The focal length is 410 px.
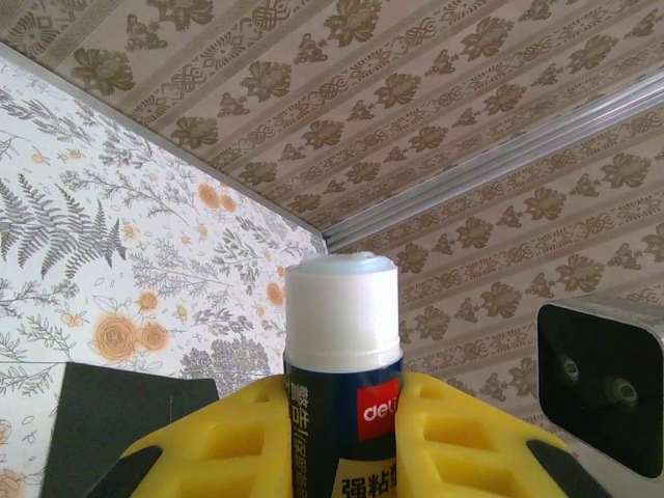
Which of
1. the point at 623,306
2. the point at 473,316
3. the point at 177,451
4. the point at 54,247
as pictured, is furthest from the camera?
the point at 473,316

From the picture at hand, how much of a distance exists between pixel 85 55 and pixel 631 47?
768mm

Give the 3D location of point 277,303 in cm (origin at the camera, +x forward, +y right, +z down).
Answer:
(64.3, -9.2, 8.5)

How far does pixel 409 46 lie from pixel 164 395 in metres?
0.52

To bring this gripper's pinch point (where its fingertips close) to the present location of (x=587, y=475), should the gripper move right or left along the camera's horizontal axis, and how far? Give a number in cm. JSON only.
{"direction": "right", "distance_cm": 3.3}

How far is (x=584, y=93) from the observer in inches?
27.33

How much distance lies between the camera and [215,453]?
0.07m

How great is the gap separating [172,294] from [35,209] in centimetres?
15.9

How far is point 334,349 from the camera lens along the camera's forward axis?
2.91 inches

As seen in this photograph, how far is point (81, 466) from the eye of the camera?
0.32 metres

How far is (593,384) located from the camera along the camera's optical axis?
0.12 m

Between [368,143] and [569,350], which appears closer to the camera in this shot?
[569,350]

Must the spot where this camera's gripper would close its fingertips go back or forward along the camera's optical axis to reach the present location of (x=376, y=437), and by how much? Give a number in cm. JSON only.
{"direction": "back", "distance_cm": 1.8}

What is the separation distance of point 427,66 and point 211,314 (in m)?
0.46

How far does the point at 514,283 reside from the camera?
2.399 feet

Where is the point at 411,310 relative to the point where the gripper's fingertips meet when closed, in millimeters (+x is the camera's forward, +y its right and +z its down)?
(722, 151, 89)

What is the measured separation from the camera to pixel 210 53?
489 millimetres

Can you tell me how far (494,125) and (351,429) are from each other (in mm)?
754

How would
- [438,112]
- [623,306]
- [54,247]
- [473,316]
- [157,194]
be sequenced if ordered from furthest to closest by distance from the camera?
[473,316] → [438,112] → [157,194] → [54,247] → [623,306]

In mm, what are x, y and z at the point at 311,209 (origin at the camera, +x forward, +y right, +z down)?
(852, -50, -85)

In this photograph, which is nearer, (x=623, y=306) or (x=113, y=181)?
(x=623, y=306)

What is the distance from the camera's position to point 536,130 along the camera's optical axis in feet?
2.47

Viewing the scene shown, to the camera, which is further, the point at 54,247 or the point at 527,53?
the point at 527,53

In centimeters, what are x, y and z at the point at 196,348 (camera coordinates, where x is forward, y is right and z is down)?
(46.5, -16.0, 11.4)

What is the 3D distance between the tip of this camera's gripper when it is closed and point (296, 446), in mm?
18

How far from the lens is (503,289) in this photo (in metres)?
0.74

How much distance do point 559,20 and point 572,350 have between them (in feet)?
1.96
